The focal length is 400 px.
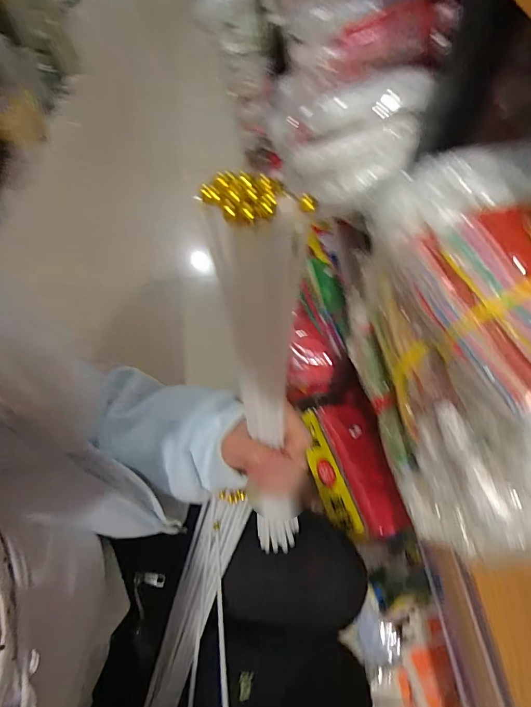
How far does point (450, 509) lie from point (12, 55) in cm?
177.2

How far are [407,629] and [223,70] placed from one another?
135.4cm

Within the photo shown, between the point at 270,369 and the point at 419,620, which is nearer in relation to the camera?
the point at 270,369

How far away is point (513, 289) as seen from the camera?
23.4 cm

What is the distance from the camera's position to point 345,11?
428 mm

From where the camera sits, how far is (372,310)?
408 millimetres

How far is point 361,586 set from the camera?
0.510 meters

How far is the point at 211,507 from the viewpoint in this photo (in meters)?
0.509

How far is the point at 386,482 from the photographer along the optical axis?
2.251ft

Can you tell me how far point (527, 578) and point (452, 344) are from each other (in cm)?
27.1

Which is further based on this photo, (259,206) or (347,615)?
(347,615)

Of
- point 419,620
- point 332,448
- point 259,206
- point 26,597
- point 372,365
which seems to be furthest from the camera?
point 332,448

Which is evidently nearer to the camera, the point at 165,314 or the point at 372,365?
the point at 372,365

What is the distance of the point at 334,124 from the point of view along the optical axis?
0.347m

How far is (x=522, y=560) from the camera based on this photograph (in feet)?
1.230

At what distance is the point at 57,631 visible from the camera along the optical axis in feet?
0.893

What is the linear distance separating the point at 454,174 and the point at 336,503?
55.4cm

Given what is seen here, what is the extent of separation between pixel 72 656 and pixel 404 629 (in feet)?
1.609

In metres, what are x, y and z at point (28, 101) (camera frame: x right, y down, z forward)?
(-0.835, -0.890, 1.414)

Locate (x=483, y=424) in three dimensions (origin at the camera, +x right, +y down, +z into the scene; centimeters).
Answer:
(13.0, 4.2, 23.8)

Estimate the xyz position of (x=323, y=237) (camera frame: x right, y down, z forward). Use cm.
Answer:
(12.0, -23.9, 82.6)

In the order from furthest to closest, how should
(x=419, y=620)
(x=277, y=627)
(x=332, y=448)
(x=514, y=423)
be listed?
(x=332, y=448) → (x=419, y=620) → (x=277, y=627) → (x=514, y=423)

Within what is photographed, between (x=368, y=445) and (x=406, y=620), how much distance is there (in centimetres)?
26.4
